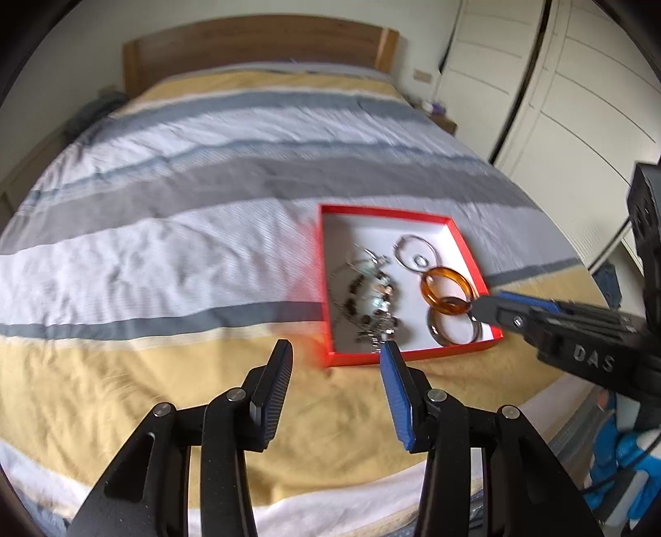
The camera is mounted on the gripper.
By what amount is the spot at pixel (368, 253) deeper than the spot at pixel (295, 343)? ~9.7cm
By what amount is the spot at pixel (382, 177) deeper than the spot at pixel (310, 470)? ~29.6cm
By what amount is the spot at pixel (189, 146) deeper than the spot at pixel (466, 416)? ~40.9cm
